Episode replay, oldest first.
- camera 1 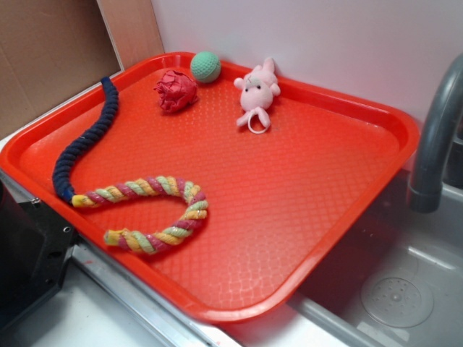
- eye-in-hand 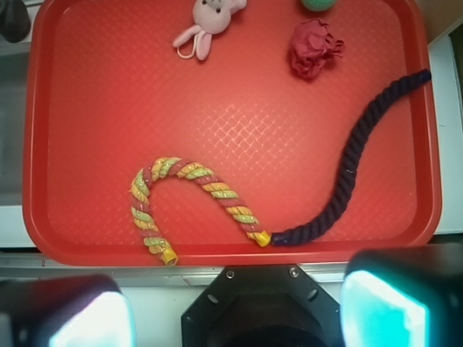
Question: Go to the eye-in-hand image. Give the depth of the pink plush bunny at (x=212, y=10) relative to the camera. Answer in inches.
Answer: 10.3

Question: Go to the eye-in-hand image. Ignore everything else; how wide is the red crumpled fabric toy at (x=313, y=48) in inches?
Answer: 1.7

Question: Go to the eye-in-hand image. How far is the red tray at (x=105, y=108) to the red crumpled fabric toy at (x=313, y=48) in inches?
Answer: 8.0

